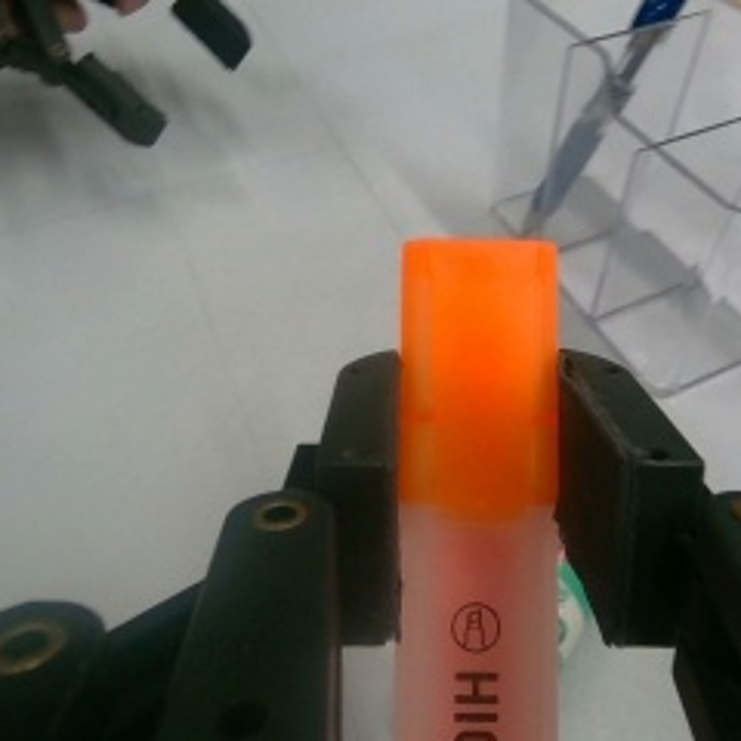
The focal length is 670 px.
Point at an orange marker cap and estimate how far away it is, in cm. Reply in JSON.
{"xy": [477, 455], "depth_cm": 9.5}
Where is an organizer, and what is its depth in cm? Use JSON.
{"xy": [696, 223], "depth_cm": 19.2}
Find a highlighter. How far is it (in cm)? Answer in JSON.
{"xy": [477, 409], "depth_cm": 9.5}
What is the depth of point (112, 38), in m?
0.416
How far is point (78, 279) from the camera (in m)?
0.289
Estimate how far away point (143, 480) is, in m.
0.229
